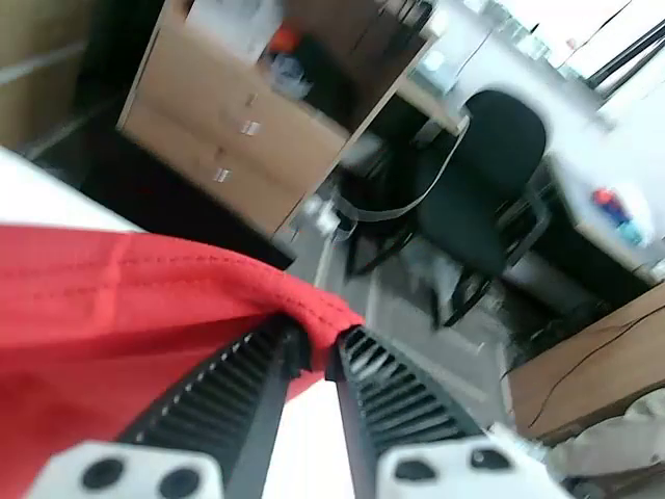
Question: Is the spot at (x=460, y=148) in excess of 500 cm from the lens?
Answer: no

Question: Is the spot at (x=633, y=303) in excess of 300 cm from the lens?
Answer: no

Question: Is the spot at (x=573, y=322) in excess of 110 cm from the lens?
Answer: yes

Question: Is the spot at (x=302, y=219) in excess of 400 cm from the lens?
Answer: no

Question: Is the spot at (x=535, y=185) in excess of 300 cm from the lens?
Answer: no

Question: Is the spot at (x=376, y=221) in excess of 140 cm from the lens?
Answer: yes

